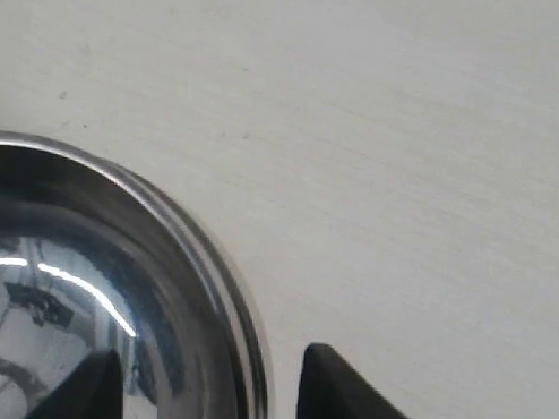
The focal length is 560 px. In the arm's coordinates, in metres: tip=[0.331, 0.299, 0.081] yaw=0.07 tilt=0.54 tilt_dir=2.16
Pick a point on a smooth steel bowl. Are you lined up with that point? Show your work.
Smooth steel bowl: at (17, 251)
Going straight down, the gripper lands at: (220, 379)
Error right in the picture ≈ -0.060 m
Error up in the picture ≈ 0.031 m
Picture right, in the arm's axes = (cos(yaw), sin(yaw)) = (cos(0.07), sin(0.07)) = (0.998, 0.070)
Picture up, in the arm's axes = (-sin(yaw), cos(yaw)) = (-0.070, 0.998)
Move = error right · picture right + error up · picture up = -0.060 · (0.998, 0.070) + 0.031 · (-0.070, 0.998) = (-0.062, 0.027) m
Target = tip + move = (0.331, 0.299) + (-0.062, 0.027) = (0.269, 0.326) m
Length of the move = √((-0.062)² + 0.027²) = 0.068 m
Lined up (within 0.02 m)? 0.068 ≥ 0.02, so no
